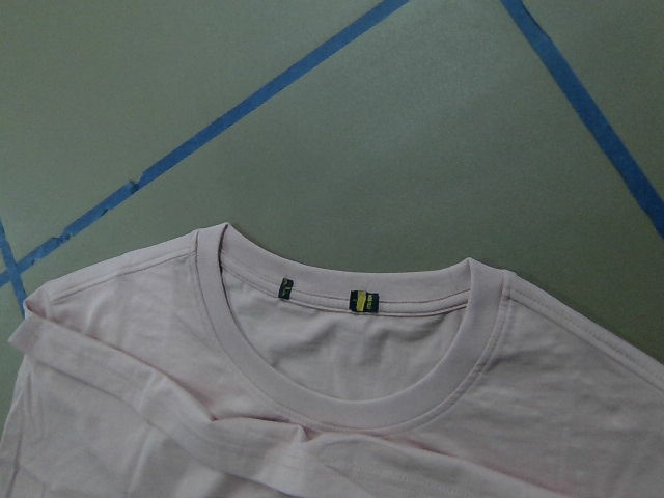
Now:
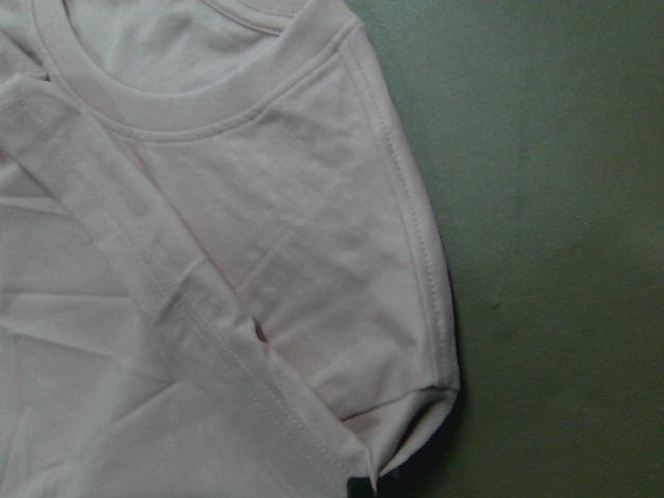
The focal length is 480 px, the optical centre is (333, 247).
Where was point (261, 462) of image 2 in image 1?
out of view
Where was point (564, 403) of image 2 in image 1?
out of view
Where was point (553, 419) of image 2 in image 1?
out of view
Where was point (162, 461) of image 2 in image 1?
out of view
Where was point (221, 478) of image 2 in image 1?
out of view
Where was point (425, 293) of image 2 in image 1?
out of view
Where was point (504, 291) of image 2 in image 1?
out of view
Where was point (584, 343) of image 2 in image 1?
out of view
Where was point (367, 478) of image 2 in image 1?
out of view
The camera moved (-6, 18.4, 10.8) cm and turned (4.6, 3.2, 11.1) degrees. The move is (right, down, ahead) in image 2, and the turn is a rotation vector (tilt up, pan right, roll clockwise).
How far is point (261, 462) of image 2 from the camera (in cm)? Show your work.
Same point in image 1: out of view, so can't triangulate
Estimated depth ≈ 17.7 cm
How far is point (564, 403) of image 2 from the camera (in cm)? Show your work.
Same point in image 1: out of view, so can't triangulate
Estimated depth ≈ 15.1 cm
